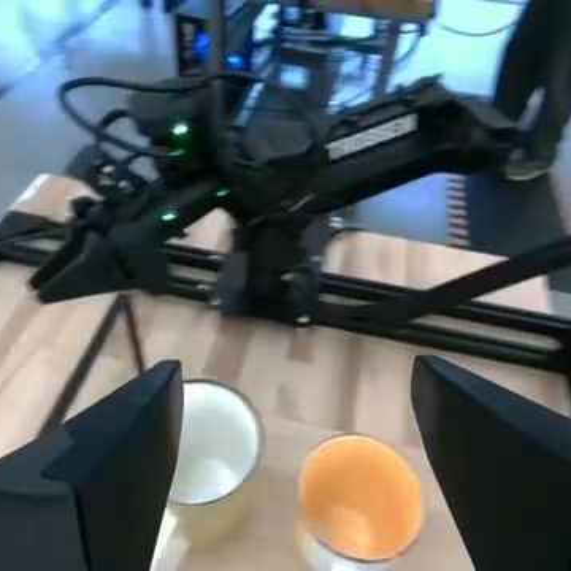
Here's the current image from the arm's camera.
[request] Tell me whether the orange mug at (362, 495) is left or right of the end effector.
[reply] Right.
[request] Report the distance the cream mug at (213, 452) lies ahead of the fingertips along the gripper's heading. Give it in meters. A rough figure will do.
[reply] Roughly 0.19 meters.
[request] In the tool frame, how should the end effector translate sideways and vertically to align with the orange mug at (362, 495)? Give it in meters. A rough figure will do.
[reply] 0.07 meters right, then 0.20 meters down.
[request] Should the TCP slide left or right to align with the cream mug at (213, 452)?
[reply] Left.
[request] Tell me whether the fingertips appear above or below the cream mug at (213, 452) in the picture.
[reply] Above.
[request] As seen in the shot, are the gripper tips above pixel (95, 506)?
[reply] Yes.
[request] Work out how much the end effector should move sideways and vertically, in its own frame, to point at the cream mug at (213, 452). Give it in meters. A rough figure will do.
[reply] 0.03 meters left, then 0.17 meters down.
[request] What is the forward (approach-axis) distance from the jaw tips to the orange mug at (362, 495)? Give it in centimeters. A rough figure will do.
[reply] Roughly 19 centimeters.
